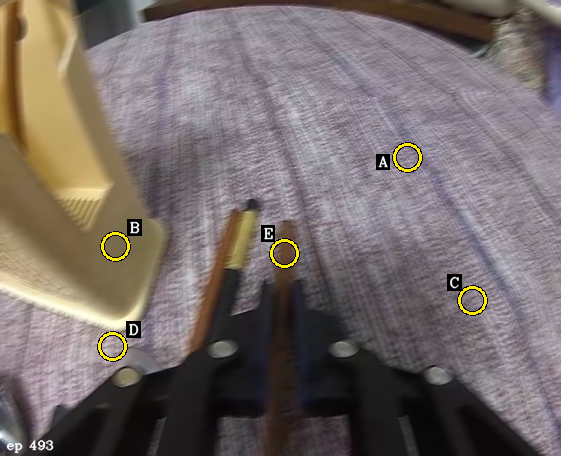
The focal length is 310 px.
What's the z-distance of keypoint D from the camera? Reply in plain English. Close to 119 mm.
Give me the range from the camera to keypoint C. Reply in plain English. 122 mm or so.
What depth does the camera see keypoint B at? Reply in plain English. Depth: 111 mm.
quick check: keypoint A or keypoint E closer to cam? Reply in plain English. That's keypoint E.
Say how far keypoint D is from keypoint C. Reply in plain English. ~167 mm
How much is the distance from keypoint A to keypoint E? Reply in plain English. roughly 103 mm
